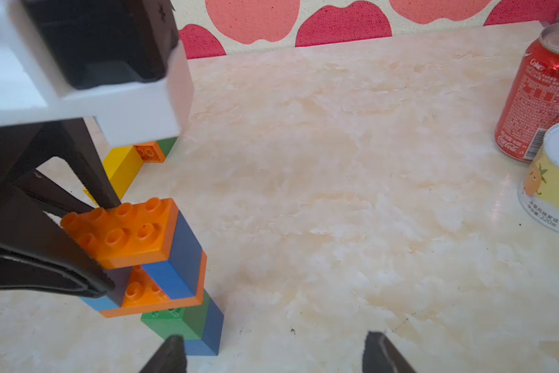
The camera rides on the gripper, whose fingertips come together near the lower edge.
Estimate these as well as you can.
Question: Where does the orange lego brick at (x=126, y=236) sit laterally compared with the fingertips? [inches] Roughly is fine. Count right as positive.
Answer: -3

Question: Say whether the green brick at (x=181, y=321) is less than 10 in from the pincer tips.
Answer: yes

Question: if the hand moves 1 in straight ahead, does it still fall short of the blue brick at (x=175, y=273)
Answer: yes

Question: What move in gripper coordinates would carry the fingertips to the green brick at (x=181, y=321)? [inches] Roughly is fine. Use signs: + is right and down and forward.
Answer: -3, 4, 3

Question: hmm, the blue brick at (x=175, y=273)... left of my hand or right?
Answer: left

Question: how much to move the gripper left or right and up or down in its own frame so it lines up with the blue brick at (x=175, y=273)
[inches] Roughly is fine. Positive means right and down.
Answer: -2, 1

